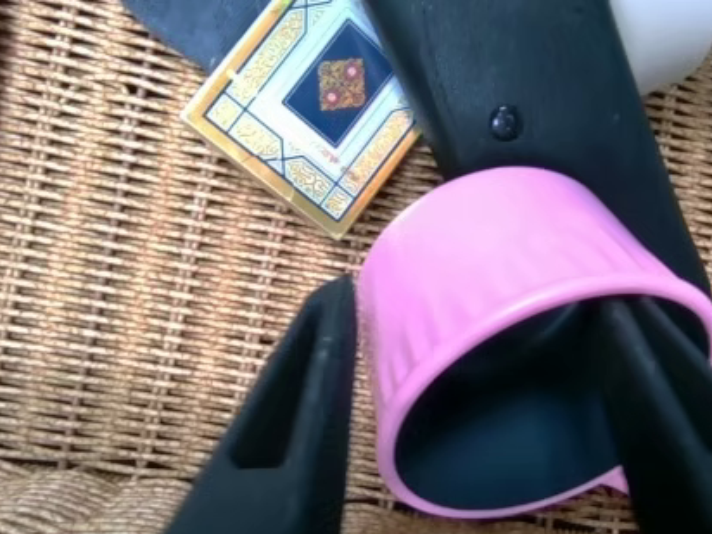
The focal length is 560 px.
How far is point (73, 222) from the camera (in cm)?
19.3
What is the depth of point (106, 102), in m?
0.197
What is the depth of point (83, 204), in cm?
19.4
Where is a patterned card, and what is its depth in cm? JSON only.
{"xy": [301, 109], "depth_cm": 18.0}
